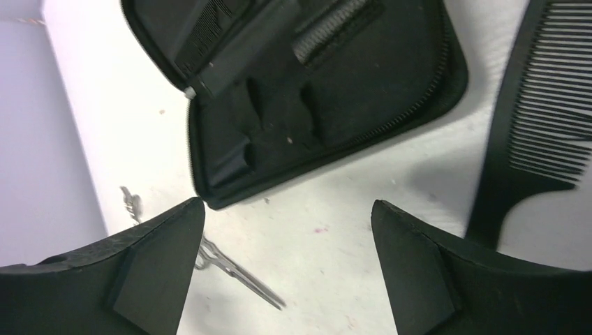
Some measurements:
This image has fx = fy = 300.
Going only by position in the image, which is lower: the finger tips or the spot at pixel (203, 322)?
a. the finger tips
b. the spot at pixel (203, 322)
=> b.
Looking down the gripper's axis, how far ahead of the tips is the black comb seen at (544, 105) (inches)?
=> 0.5 in
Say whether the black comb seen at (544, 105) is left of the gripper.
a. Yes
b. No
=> b.
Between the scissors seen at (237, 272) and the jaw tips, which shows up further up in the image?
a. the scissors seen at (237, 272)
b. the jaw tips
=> b.
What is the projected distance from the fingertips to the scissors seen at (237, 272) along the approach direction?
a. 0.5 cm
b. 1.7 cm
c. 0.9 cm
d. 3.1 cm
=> d.
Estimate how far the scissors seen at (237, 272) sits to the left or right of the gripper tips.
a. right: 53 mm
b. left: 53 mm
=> b.
